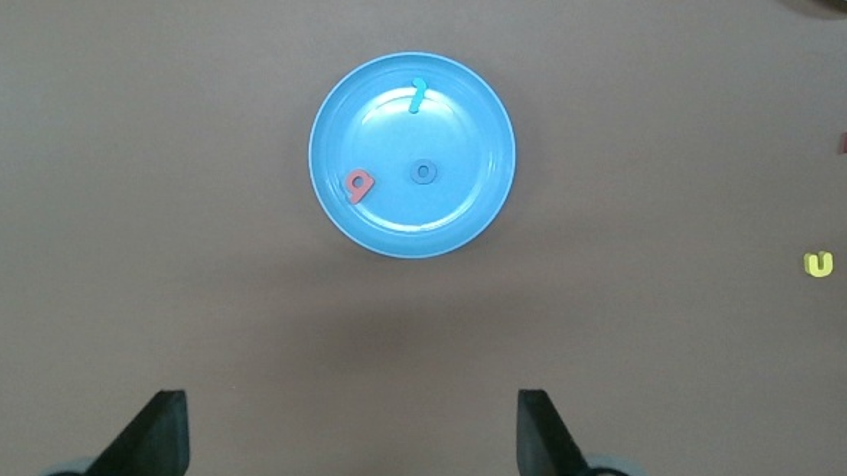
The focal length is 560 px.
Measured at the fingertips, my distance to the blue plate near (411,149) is 403 millimeters.
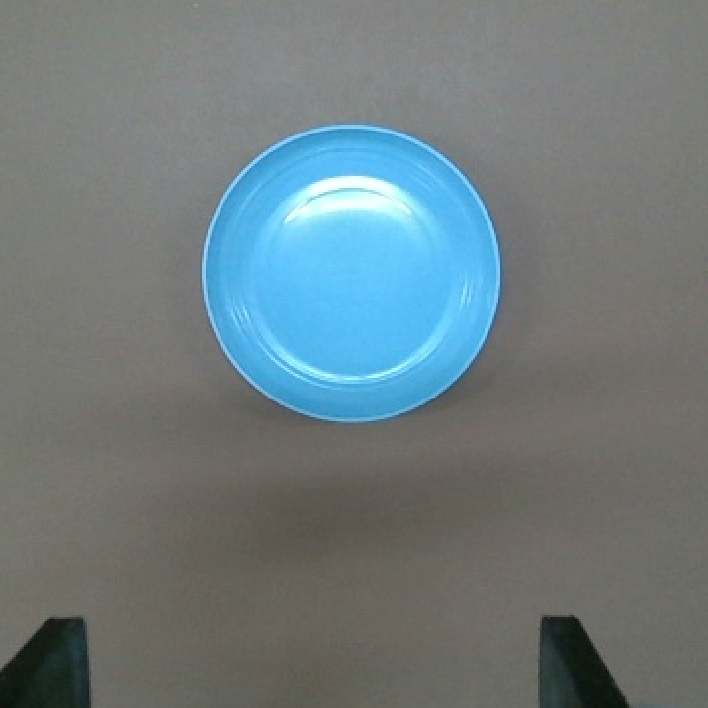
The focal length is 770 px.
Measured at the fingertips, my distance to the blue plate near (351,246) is 381 millimeters.
